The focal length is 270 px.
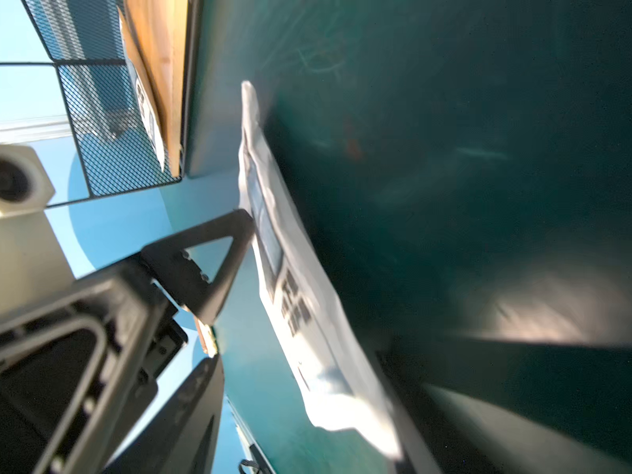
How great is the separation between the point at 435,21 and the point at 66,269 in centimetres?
16.6

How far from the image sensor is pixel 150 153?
29.7cm

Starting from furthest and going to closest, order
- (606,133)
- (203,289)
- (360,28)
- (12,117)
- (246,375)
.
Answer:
(12,117) → (246,375) → (203,289) → (360,28) → (606,133)

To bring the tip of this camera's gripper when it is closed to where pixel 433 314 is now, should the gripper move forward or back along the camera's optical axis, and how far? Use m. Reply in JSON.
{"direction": "back", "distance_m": 0.019}

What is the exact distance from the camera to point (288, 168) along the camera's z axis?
0.372ft

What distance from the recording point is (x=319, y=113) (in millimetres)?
89

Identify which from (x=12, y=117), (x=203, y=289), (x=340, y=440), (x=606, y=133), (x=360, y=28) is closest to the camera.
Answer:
(x=606, y=133)

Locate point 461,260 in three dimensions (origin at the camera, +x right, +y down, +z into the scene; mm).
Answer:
(34, 5, 66)

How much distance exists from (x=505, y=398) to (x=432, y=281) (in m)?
0.029

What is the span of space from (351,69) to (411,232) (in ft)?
0.149

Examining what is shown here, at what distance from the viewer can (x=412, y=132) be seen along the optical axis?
0.218 ft

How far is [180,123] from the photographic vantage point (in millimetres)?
222

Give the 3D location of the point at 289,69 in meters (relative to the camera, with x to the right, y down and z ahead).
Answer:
(-0.010, -0.057, 0.094)

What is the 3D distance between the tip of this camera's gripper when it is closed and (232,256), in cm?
8.9

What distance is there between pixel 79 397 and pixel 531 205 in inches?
4.51

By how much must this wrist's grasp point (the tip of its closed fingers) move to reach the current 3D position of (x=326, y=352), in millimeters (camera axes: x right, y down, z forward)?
(7, -14, -12)

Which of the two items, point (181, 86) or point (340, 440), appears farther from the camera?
point (181, 86)

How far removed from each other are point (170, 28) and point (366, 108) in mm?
148

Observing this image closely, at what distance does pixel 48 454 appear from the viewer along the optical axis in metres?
0.065

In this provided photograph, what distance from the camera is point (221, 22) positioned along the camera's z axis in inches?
4.87

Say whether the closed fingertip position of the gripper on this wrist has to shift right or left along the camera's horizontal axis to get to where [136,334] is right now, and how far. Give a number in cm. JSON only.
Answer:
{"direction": "left", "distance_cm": 4.6}

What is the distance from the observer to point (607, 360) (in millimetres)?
52

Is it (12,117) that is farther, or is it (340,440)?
(12,117)

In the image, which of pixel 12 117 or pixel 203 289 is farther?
pixel 12 117

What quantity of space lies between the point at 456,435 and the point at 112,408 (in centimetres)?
9.1

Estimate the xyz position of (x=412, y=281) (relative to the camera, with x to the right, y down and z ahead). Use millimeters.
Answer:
(27, 12, 79)

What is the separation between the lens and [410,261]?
7.8 cm
